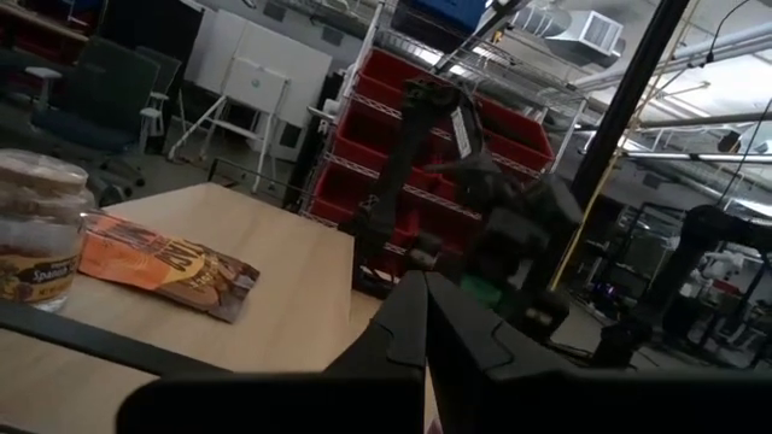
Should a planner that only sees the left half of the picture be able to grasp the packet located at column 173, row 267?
yes
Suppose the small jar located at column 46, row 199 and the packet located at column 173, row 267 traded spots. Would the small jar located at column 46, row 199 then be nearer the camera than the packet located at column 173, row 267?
no
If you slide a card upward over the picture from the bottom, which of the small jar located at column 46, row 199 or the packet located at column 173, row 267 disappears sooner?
the packet
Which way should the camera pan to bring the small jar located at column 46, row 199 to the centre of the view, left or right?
left
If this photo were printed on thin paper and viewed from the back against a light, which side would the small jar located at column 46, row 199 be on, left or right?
right
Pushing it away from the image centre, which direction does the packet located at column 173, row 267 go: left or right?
left
